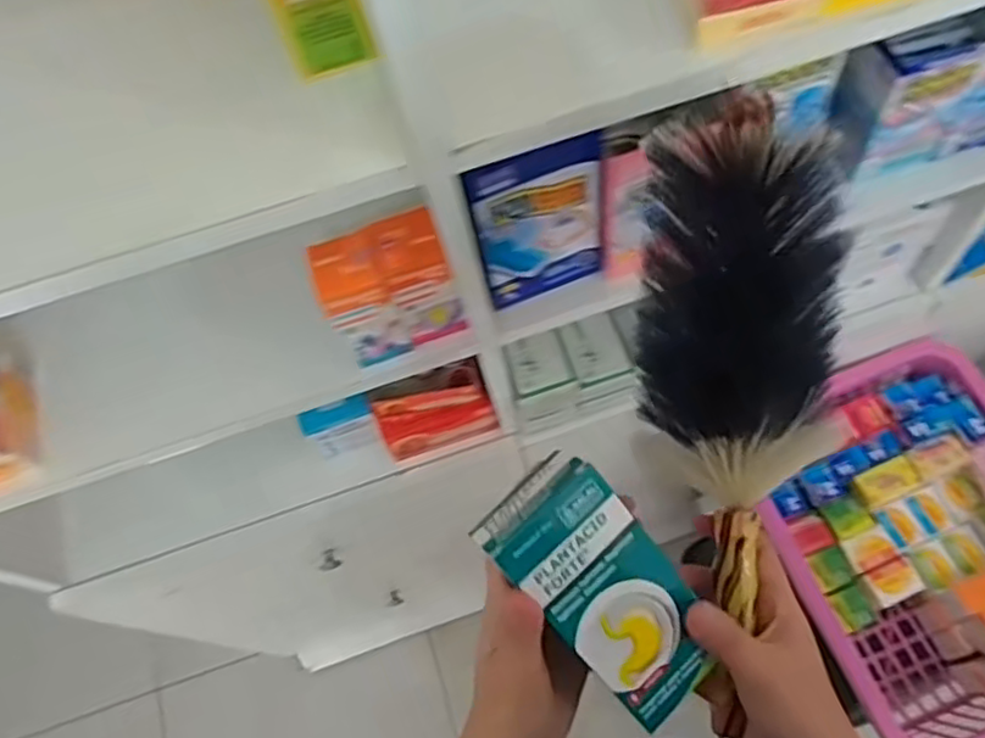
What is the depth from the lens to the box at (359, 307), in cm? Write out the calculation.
Edges: (329, 239), (381, 363)
Real size across the line of sight ~ 10.0 cm
Size in pixels = sqrt((381 - 329)**2 + (363 - 239)**2) = 134 px
Focal length ~ 760 px
Depth = focal length * real size / size in pixels = 760 * 10.0 / 134 = 56.7 cm
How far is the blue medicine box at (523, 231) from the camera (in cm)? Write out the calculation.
Edges: (462, 187), (603, 142)
Real size across the line of sight ~ 10.7 cm
Size in pixels = sqrt((603 - 462)**2 + (187 - 142)**2) = 148 px
Depth = focal length * real size / size in pixels = 760 * 10.7 / 148 = 54.9 cm
